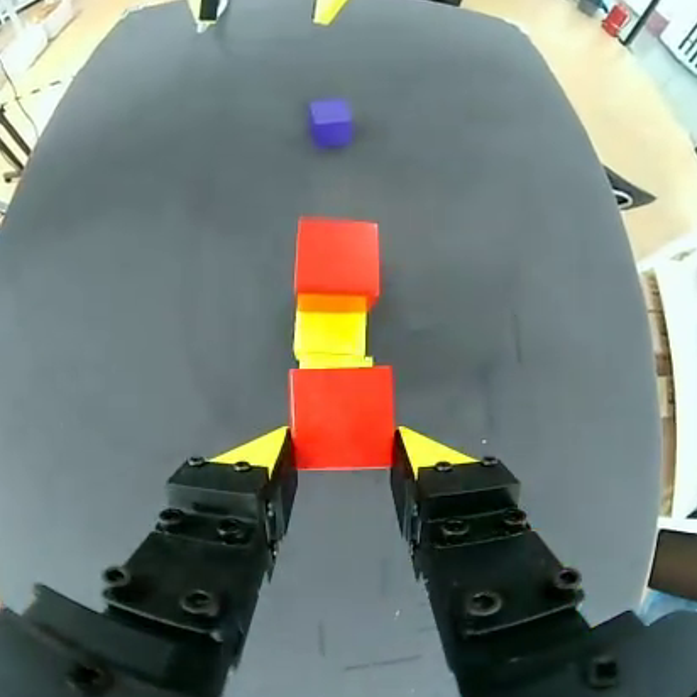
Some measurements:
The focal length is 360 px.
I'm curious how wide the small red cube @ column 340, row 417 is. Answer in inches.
approximately 1.3 inches
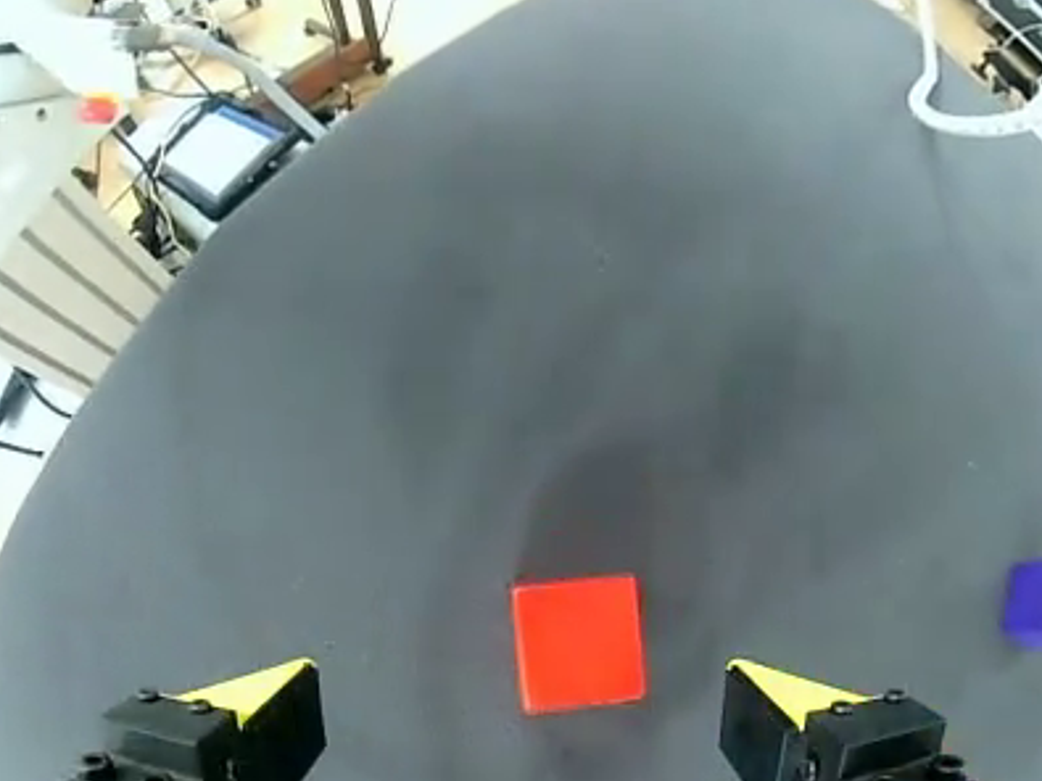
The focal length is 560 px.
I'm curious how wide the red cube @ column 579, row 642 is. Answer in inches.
approximately 1.2 inches
